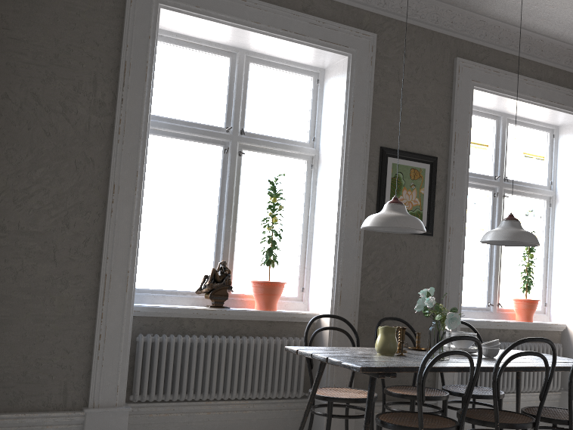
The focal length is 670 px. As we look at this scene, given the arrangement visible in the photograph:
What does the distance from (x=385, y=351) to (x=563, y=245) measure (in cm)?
296

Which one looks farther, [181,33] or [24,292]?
[181,33]

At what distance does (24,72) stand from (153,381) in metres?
1.98

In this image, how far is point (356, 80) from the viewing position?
4.84m

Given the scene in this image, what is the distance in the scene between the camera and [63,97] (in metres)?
4.06

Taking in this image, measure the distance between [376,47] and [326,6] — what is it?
0.47m

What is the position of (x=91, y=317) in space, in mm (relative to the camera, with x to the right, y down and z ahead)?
(-1136, 606, 4042)

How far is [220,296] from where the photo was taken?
4.58 m

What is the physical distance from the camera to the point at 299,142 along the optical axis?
5.10 metres

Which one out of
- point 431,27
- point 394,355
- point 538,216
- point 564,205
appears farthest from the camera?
point 538,216

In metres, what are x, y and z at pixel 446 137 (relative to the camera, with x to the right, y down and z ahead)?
(1.25, -0.61, 5.18)

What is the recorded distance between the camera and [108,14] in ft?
13.8

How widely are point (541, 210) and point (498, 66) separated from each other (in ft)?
19.8

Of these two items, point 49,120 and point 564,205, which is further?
point 564,205

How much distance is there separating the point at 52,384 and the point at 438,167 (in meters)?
3.08

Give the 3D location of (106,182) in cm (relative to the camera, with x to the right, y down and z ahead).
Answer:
(-106, -19, 413)

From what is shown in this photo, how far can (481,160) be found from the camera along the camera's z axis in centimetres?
1034

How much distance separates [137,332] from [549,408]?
8.67 ft

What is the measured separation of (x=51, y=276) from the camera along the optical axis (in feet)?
13.0

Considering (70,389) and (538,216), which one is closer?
(70,389)

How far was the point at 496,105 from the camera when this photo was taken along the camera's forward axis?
5707 mm

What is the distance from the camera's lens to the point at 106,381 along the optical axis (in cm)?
402

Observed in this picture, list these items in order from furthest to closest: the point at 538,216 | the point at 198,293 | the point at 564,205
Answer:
the point at 538,216 → the point at 564,205 → the point at 198,293
